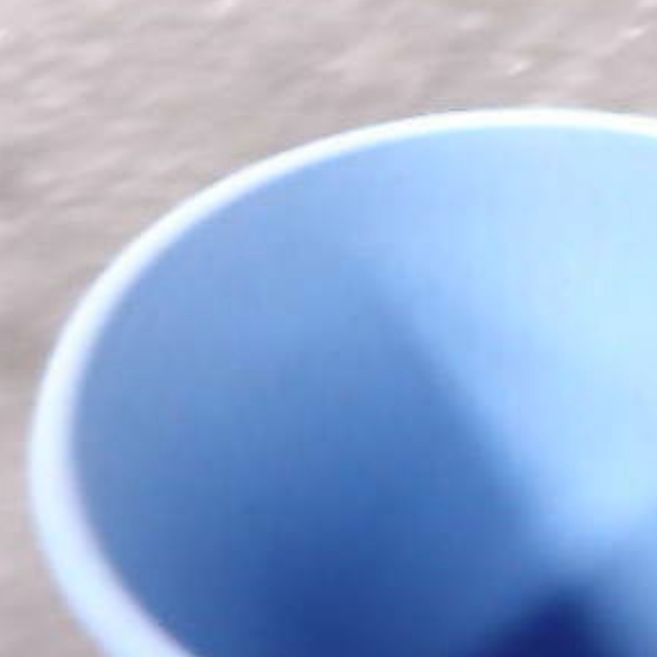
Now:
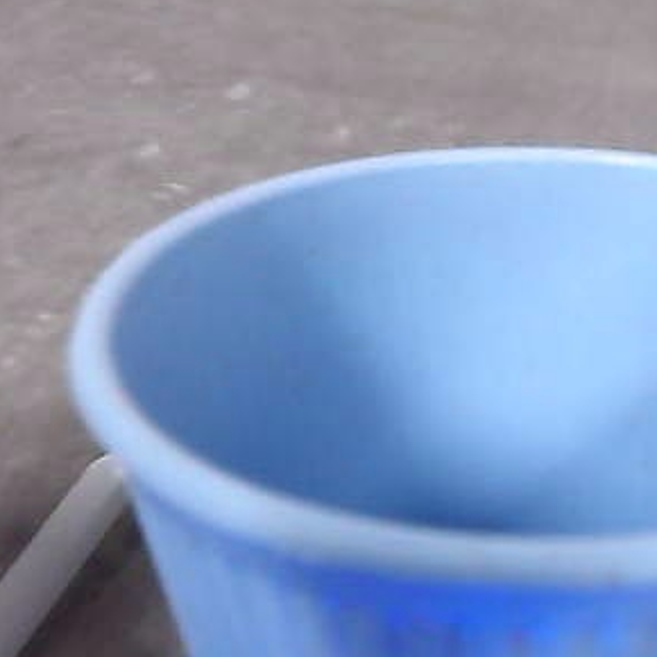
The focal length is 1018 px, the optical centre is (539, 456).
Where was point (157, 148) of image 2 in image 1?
[19, 34]
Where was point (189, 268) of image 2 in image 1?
moved
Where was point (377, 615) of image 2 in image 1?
moved
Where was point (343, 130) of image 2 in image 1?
[244, 1]
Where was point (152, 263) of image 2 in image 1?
moved
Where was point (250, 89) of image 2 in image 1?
out of view
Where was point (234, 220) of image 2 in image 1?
moved
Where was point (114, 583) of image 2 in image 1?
out of view
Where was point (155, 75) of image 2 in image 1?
out of view
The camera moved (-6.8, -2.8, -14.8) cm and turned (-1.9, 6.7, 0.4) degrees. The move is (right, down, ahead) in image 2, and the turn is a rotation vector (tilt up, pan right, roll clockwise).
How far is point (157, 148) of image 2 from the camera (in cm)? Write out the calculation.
Same point in image 1: (19, 34)
Lens distortion: small
Corrected for the turn = (19, 34) rotated by (1.9, -6.7, -0.4) degrees = (-154, -34)
Parallax in x = -154 - 157 = -311 px
Pixels from centre = -154 - 539 = -693 px
Depth = (focal length * move right - pixels from centre * move ahead) / parallax = (1018 * (-6.8) - (-693) * (-14.8)) / (-311) = (-6922.4 - 10256.4) / (-311) = -17178.8 / (-311) = 55.2 cm
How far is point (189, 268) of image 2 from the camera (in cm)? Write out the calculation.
Same point in image 1: it moved, so can't triangulate
Depth ≈ 9.5 cm
